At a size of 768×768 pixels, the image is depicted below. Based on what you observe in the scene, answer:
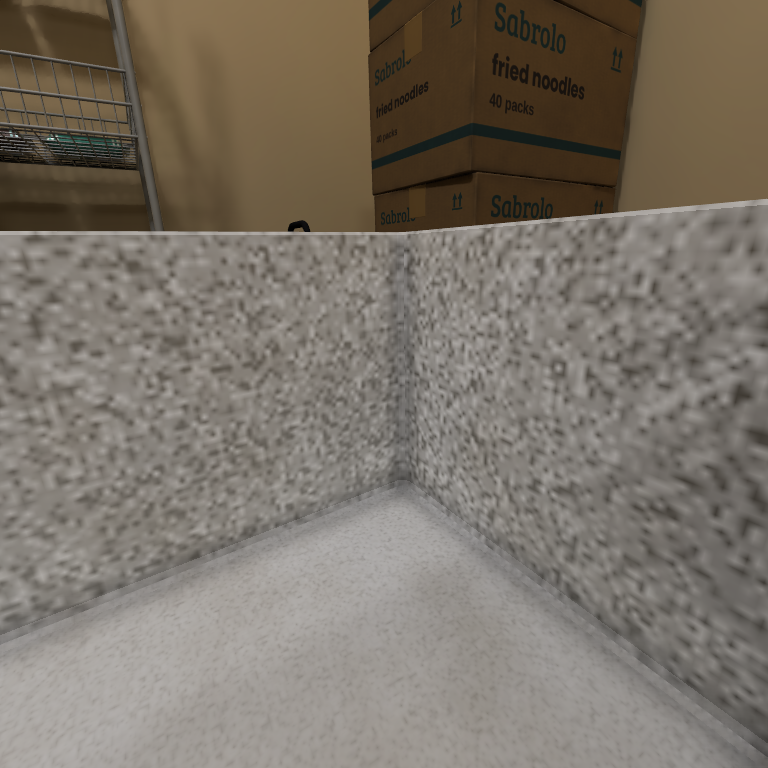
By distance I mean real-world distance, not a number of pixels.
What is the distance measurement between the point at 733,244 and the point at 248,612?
45.4 cm

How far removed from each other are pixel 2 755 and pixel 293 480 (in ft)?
0.926

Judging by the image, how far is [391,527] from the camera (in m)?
0.476

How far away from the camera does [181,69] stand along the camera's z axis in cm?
103.3

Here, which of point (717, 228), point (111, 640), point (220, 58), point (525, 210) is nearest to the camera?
point (717, 228)

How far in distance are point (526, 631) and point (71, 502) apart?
408 millimetres

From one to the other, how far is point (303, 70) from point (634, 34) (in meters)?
0.898

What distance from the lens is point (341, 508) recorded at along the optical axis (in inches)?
20.05

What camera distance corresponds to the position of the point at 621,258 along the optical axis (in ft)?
0.894

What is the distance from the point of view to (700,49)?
636 millimetres

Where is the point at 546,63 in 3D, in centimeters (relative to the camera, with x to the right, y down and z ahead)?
(23.0, -45.3, 56.6)

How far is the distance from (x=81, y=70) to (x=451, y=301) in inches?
45.05

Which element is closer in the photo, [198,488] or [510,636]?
[510,636]

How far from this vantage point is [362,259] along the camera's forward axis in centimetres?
44.5

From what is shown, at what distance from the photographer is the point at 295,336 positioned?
16.67 inches

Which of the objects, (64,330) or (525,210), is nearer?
(64,330)

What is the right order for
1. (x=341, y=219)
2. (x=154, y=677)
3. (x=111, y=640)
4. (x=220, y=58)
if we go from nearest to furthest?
(x=154, y=677) < (x=111, y=640) < (x=220, y=58) < (x=341, y=219)

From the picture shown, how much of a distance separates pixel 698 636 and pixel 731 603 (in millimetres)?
40

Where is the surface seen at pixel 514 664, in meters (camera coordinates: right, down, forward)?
(0.103, 0.221, 0.316)

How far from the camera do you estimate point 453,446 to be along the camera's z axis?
1.508 ft

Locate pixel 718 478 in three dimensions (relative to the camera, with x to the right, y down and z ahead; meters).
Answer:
(0.208, 0.059, 0.249)

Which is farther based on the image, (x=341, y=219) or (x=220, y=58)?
(x=341, y=219)

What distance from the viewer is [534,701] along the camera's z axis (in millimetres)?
290
